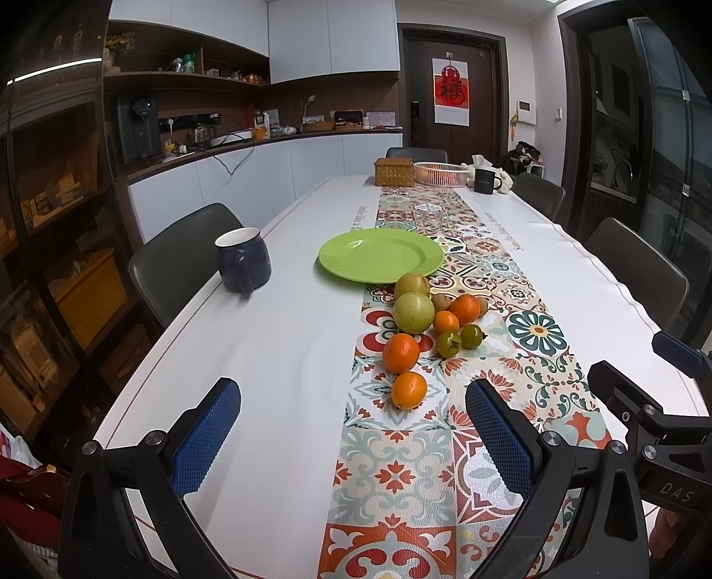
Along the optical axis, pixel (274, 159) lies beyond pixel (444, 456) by 1.49 meters.
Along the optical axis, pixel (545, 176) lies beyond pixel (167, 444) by 1.65 meters.
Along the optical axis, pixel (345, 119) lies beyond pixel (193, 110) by 0.68 meters.
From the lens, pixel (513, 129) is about 1.77 meters away.
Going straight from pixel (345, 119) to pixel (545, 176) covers 1.77 meters.
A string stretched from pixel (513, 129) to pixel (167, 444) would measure 2.78 meters.
